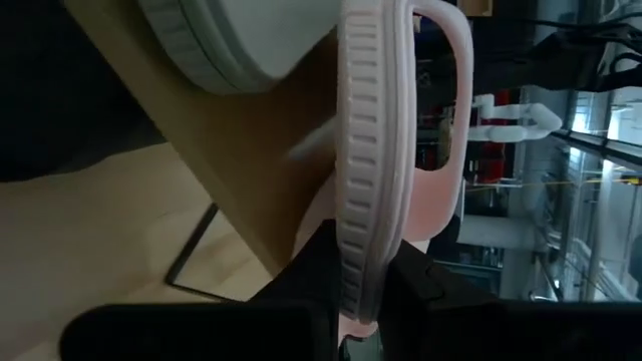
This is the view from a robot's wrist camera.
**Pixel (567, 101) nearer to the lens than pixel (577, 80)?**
No

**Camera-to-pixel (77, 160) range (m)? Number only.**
0.151

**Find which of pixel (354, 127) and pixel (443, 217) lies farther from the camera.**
pixel (443, 217)

